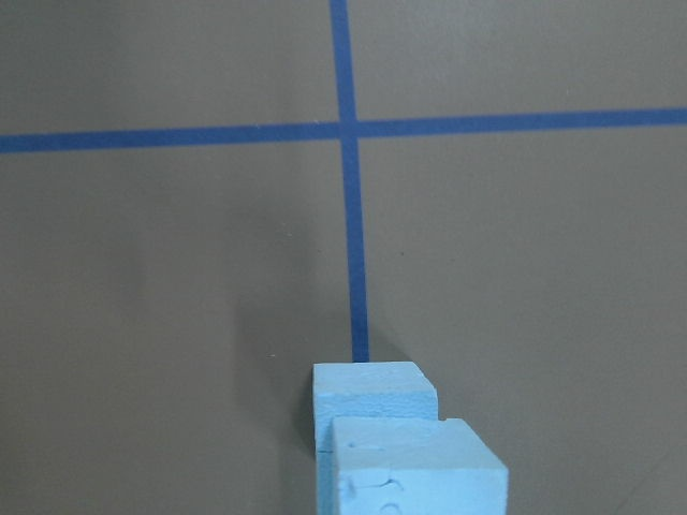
From the viewpoint of this photo, the spot at pixel (251,442) is 28.8 cm away.
The camera sees the spot at pixel (370,64) at a depth of 28.5 cm.
The spot at pixel (42,326) appears at a camera distance of 27.9 cm.
The depth of the spot at pixel (281,114) is 28.3 cm.
